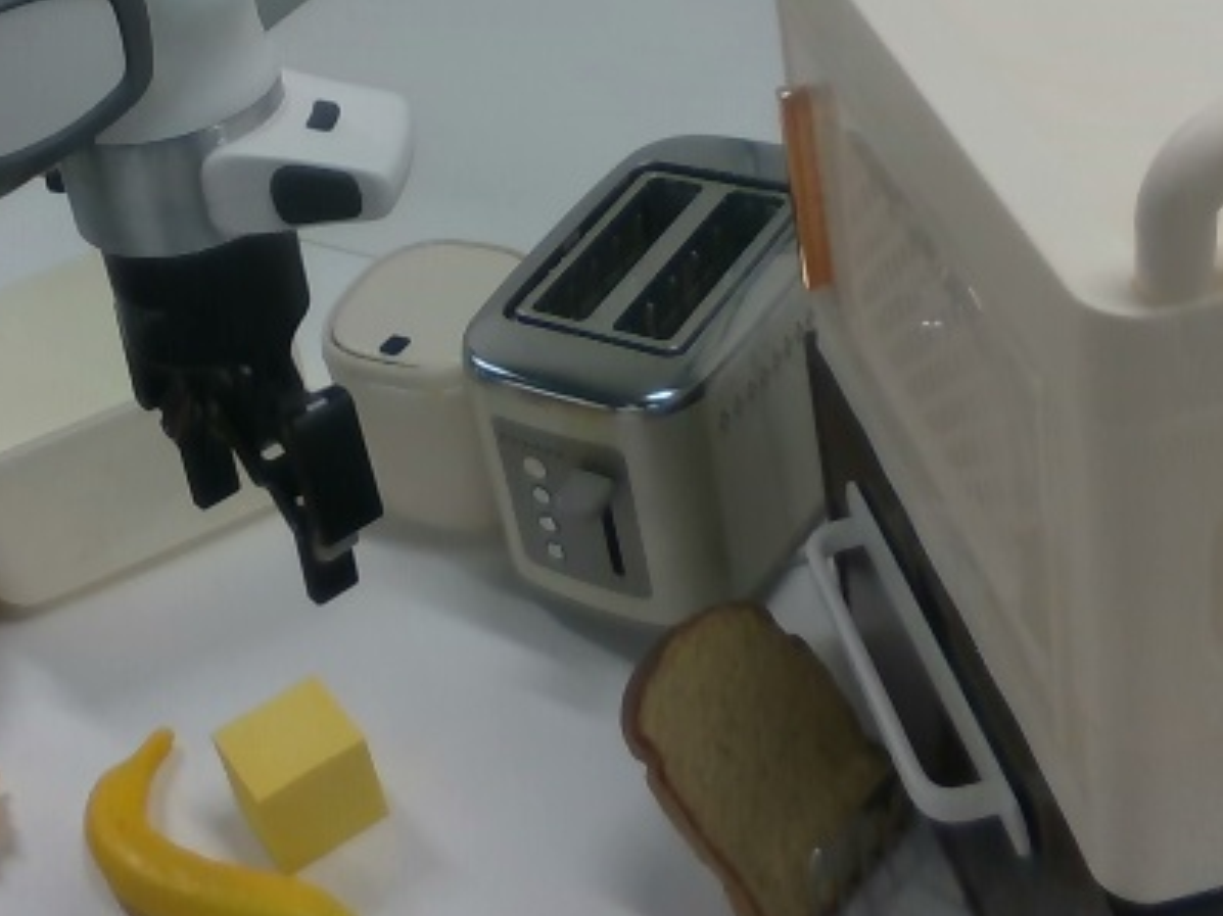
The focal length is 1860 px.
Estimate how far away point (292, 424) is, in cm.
69.3
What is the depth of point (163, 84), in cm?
64.2
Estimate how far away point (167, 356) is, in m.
0.71
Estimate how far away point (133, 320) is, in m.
0.71
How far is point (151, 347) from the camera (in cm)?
70.9
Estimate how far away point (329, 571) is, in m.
0.74
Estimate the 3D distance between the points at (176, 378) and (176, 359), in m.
0.04
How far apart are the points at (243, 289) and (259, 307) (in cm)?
1.0
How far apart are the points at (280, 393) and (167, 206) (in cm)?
9.4
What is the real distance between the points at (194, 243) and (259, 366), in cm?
6.4
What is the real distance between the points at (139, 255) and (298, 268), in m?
0.06
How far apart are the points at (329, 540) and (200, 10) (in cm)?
21.1
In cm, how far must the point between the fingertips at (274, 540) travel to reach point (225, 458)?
4.8
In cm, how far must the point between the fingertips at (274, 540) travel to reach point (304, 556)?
5.6
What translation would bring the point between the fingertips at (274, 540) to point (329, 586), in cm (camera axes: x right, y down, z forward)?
2.5, 1.1, -4.9
